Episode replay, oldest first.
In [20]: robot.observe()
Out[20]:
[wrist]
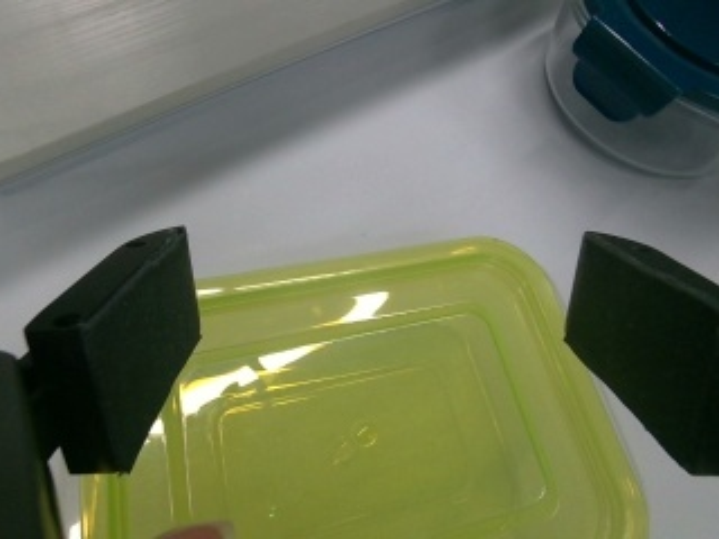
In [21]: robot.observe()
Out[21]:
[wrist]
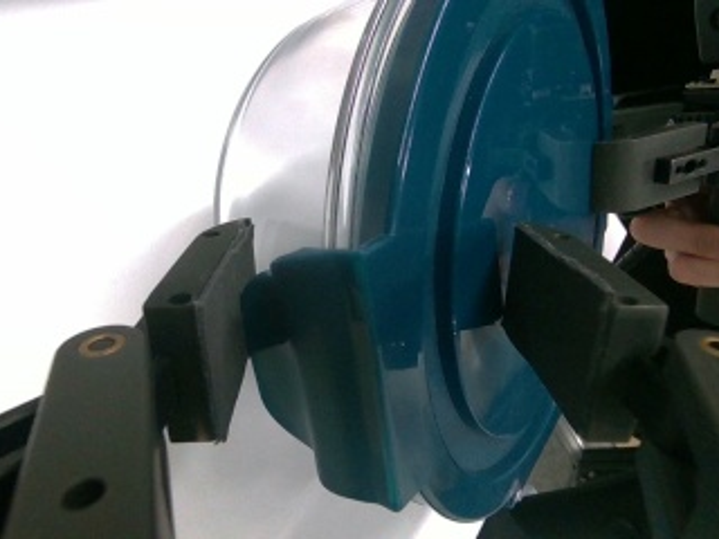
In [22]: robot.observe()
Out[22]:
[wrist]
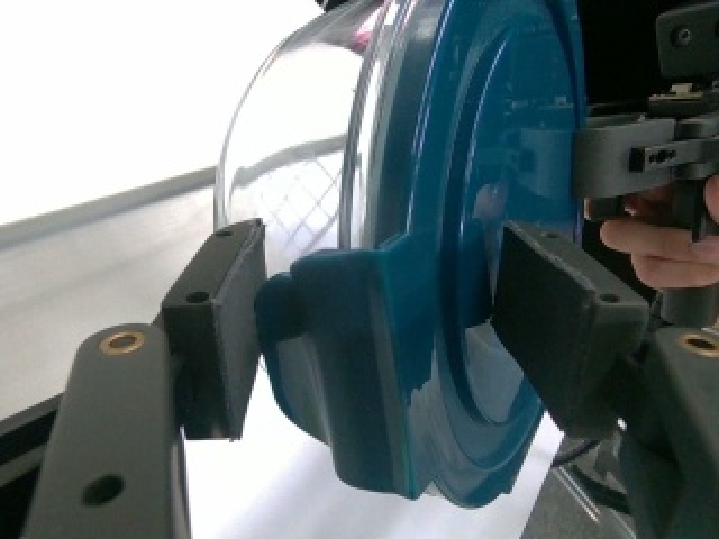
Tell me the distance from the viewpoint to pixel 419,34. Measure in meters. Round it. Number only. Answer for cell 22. 0.09
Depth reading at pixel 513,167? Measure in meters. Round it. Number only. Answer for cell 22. 0.13
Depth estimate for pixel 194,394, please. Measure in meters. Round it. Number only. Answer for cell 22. 0.08
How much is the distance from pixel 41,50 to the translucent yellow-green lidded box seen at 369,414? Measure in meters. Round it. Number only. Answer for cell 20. 0.23
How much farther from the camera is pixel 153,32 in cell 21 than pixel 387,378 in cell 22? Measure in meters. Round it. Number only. 0.10
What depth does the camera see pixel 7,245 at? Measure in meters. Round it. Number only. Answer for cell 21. 0.13
